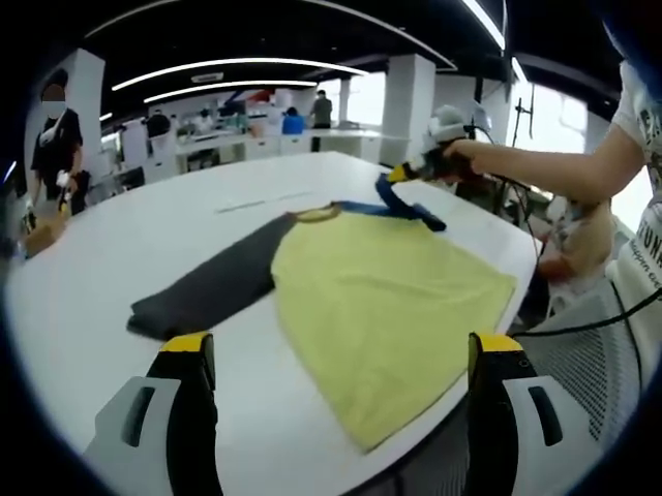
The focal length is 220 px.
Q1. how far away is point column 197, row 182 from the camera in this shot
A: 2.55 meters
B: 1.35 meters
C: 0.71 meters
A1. C

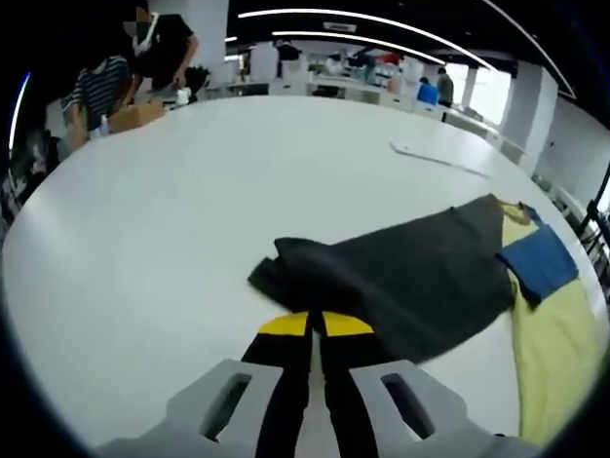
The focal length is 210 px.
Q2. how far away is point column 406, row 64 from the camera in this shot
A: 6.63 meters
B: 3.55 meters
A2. B

